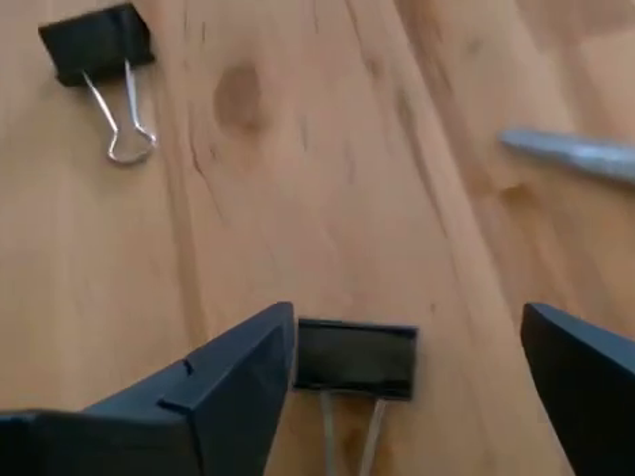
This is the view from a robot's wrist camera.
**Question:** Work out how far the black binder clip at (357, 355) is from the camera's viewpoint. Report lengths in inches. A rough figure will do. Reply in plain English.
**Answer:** Its depth is about 5 inches.

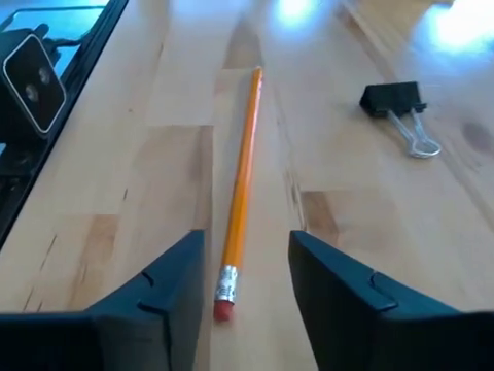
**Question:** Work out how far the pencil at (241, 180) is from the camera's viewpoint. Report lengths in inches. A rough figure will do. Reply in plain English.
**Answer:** Its depth is about 7 inches.

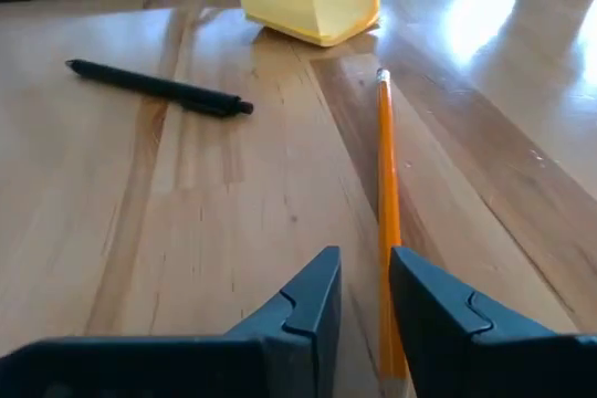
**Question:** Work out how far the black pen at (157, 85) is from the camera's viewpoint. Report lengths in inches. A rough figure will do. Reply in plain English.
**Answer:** Its depth is about 7 inches.

